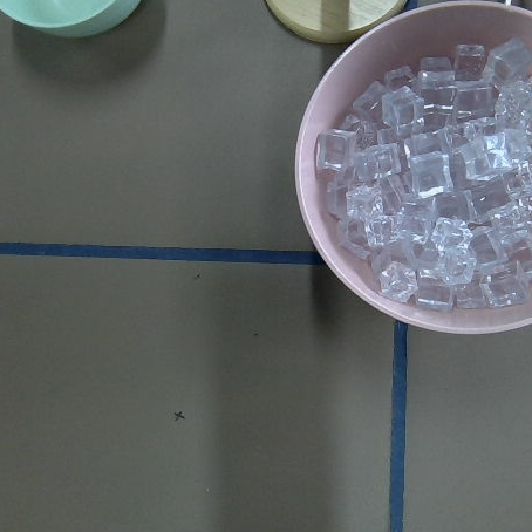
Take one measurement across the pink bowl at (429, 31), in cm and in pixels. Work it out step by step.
Real size: about 20.4 cm
Edge pixels: (469, 1), (469, 333)
Apparent size = 333 - 1 = 332 px
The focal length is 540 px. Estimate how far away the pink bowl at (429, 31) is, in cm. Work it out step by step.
Distance from the camera = focal length * real size / apparent size = 540 * 20.4 / 332 = 33.2 cm
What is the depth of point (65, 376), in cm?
43.0
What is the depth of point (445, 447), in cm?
39.7
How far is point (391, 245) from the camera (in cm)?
36.1
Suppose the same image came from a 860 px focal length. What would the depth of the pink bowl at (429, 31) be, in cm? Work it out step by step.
Distance from the camera = focal length * real size / apparent size = 860 * 20.4 / 332 = 52.8 cm
